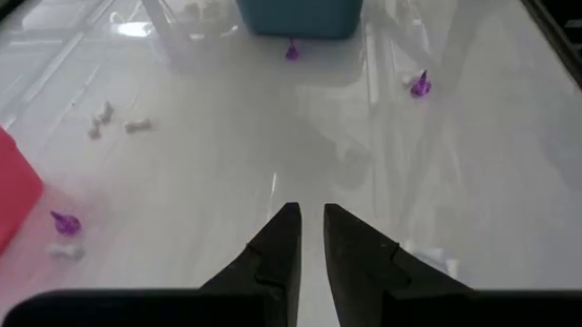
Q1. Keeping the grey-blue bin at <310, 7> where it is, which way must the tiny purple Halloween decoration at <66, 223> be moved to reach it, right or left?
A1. Right.

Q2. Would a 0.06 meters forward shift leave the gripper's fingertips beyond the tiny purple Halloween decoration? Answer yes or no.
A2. No.

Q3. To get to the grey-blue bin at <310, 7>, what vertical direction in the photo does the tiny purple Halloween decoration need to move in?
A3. Up.

